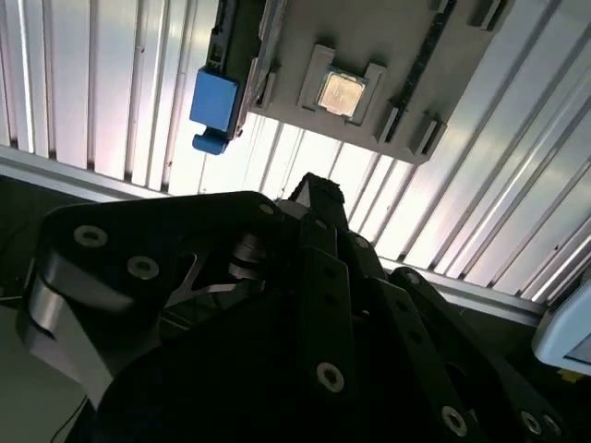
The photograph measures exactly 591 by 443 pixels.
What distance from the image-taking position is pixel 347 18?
29.5 cm

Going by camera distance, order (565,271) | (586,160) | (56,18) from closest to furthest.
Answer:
(56,18) < (586,160) < (565,271)

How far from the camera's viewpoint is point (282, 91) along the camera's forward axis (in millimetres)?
328

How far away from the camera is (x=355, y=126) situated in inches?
13.18

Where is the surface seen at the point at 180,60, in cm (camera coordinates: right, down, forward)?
(-10.2, -14.3, 32.7)

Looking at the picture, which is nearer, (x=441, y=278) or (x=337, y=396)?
(x=337, y=396)

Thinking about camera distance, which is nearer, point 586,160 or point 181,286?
point 181,286

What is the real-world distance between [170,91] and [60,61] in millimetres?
102

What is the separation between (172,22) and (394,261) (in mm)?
337

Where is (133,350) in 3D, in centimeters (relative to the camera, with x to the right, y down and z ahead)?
(-3.1, 2.5, 7.0)

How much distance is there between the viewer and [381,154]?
36.5cm

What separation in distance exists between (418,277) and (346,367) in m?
0.07

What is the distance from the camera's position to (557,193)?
0.38 metres

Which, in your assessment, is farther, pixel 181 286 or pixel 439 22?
pixel 439 22

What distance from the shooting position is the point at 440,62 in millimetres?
309

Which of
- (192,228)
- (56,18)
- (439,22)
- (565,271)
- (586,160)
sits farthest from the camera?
(565,271)

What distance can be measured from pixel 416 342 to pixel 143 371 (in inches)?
2.40

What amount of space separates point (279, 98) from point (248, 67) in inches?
6.08

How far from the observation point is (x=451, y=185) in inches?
14.92

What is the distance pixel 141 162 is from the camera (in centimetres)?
38.3

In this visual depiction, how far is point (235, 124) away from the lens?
19.5cm

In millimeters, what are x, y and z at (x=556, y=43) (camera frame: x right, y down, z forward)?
(221, -148, 305)

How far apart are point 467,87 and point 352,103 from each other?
0.11 meters
